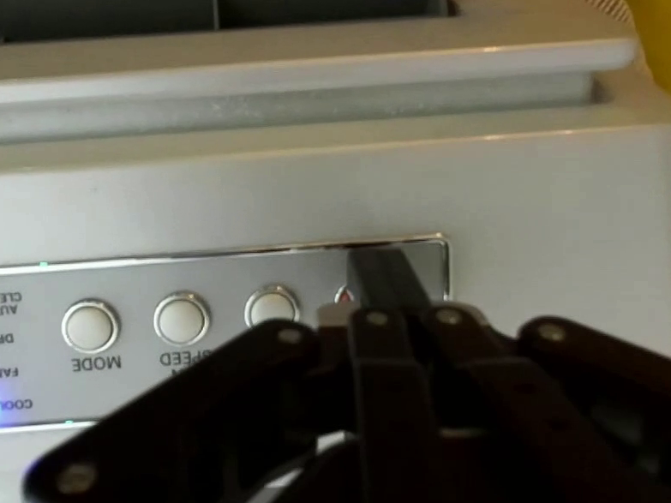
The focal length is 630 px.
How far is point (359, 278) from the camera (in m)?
0.153
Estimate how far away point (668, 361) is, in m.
0.112
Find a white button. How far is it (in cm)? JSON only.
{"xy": [90, 328], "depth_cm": 17.8}
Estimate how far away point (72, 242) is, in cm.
17.5
